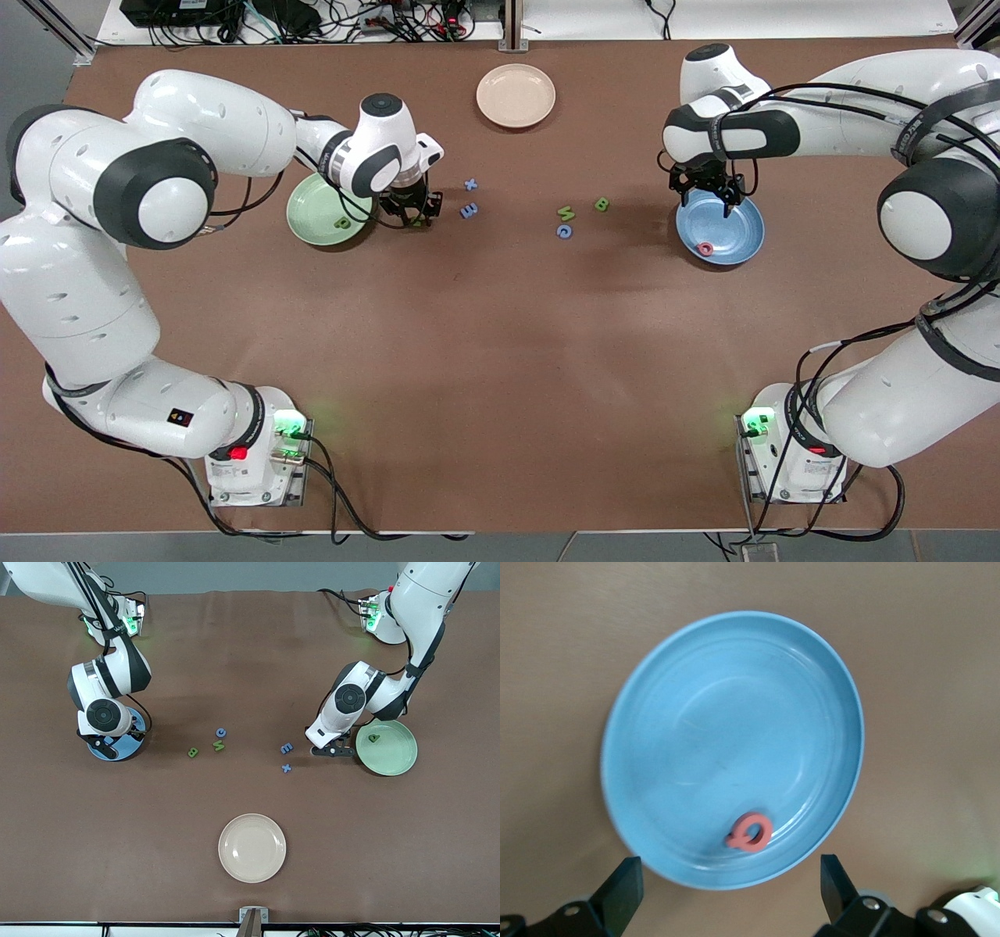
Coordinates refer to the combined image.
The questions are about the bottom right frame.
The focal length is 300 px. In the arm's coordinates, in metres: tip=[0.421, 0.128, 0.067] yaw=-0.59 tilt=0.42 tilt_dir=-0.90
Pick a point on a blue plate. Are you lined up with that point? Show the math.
Blue plate: pixel (696, 718)
Spot straight below the gripper: (701, 811)
Gap right in the picture ≈ 0.001 m
Gap up in the picture ≈ 0.069 m
Picture right, in the arm's axes = (cos(yaw), sin(yaw)) = (cos(-0.59), sin(-0.59)) = (0.831, -0.556)
Picture up, in the arm's axes = (-sin(yaw), cos(yaw)) = (0.556, 0.831)
Move = gap right × picture right + gap up × picture up = 0.001 × (0.831, -0.556) + 0.069 × (0.556, 0.831) = (0.039, 0.057) m
New position = tip + move = (0.421, 0.128) + (0.039, 0.057) = (0.460, 0.185) m
Distance to move = √(0.039² + 0.057²) = 0.069 m
Lined up (within 0.02 m)? 0.069 ≥ 0.02, so no
